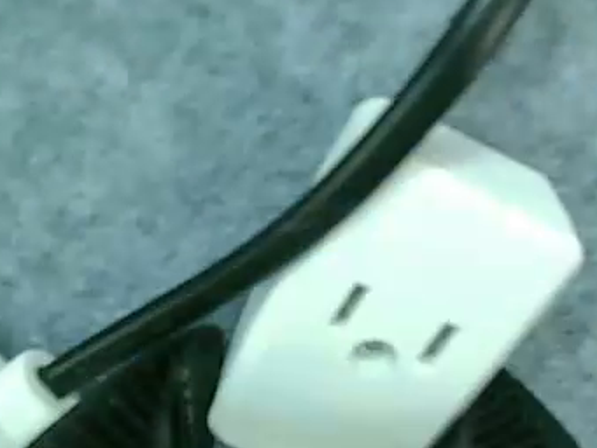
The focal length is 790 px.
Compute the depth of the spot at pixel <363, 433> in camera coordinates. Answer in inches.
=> around 4.7in
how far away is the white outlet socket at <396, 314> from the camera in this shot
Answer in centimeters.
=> around 10.9cm
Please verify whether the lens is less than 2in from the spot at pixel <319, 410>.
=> nope
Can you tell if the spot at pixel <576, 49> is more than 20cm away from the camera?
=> nope
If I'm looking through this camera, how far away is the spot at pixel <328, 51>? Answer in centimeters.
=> around 12.4cm
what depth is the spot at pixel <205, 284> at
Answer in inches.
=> around 4.3in
